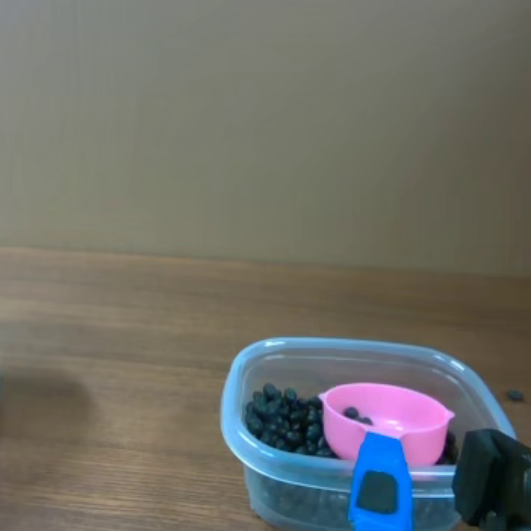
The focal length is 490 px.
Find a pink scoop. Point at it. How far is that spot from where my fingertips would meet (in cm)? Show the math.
Where the fingertips would meet: at (232, 451), depth ≈ 9.5 cm
Pink scoop: at (409, 415), depth ≈ 31.9 cm
Ahead = object depth - fingertip depth = 31.9 - 9.5 = 22.4 cm
Right of the fingertips ≈ 11.5 cm
Down from the fingertips ≈ 5.9 cm
Distance = √(ahead² + right² + down²) = √(22.4² + 11.5² + 5.9²) = 25.9 cm
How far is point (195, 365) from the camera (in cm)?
43.2
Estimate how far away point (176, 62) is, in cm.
55.1
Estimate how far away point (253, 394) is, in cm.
32.7
